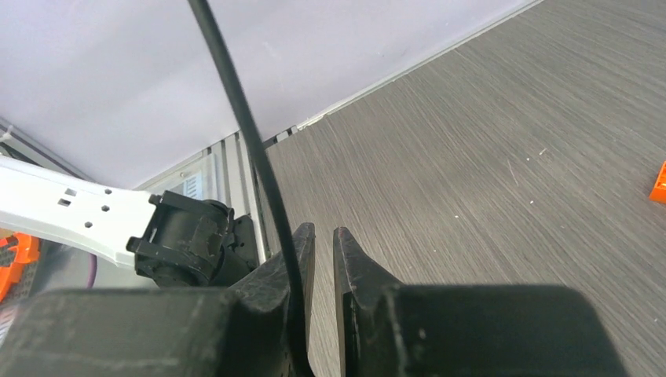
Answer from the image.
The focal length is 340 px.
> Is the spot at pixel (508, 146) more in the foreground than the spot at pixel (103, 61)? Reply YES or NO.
YES
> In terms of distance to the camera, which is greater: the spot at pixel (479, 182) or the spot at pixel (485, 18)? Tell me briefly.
the spot at pixel (485, 18)
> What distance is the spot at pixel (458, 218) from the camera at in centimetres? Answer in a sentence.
That's 36.0 centimetres.
